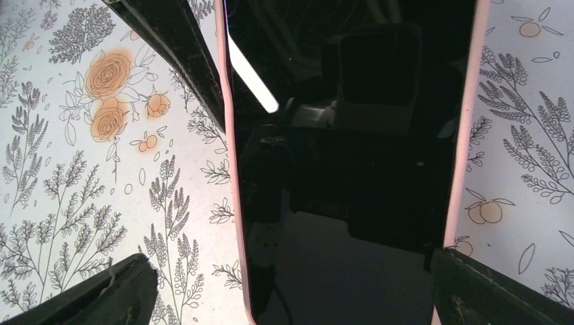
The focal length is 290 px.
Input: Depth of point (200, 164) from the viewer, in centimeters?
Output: 17.0
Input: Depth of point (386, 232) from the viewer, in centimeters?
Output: 9.9
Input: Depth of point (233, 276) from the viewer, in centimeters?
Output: 14.6
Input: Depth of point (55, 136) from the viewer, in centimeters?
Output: 20.6
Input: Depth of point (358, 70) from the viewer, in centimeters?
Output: 8.9
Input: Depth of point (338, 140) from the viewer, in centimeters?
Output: 9.6
